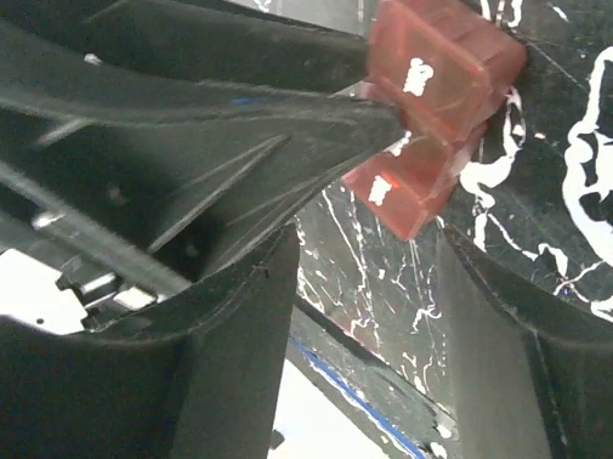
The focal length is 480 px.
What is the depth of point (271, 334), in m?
0.107
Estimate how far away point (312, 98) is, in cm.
13.0
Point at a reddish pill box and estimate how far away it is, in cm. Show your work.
Location: (441, 61)
Edges: (403, 107), (470, 10)
Apparent size = sqrt((470 - 403)^2 + (107 - 10)^2) = 118 px
Real size ≈ 3.3 cm
Depth = focal length * real size / apparent size = 480 * 3.3 / 118 = 13.4 cm
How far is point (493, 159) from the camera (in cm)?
15.9
